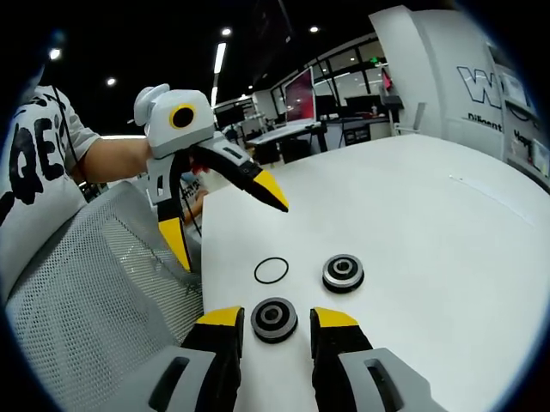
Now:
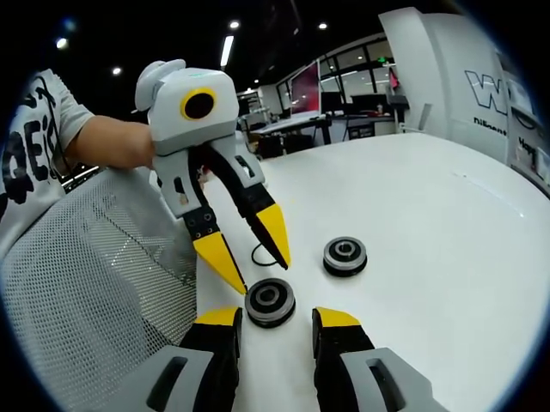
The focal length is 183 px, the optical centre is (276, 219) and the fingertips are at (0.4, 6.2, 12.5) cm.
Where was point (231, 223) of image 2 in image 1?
[233, 239]
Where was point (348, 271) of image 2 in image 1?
[346, 288]
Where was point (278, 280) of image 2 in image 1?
[281, 299]
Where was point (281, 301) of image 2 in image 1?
[284, 320]
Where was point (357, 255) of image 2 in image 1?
[355, 272]
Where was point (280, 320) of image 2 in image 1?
[284, 336]
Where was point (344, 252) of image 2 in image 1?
[342, 271]
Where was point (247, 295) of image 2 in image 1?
[253, 314]
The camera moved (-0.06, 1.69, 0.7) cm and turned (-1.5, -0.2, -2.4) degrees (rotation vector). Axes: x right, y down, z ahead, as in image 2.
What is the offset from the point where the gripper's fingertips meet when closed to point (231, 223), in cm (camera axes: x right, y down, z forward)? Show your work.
Match in image 1: (233, 239)
Lens distortion: small
Without the rotation = (233, 239) rotated by (1.5, 0.2, 2.4) degrees = (233, 232)
Parallax in y = 232 - 223 = 9 px, too small to triangulate
Estimated depth: about 28.7 cm
Right of the camera: about -7.2 cm
Down from the camera: about 0.7 cm
From the fingertips = (right, down, depth) - fingertips = (-7.2, 0.7, 28.7) - (0.4, 6.2, 12.5) = (-7.6, -5.5, 16.2) cm
Would closing now pinch that exact spot? no
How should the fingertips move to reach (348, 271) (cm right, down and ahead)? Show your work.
Match in image 1: (346, 288)
Lens distortion: too large to triangulate
Estimated depth: about 14.8 cm
Right of the camera: about 6.4 cm
Down from the camera: about 4.7 cm
From the fingertips = (right, down, depth) - fingertips = (6.4, 4.7, 14.8) - (0.4, 6.2, 12.5) = (6.0, -1.5, 2.3) cm
Would closing now pinch that exact spot? no
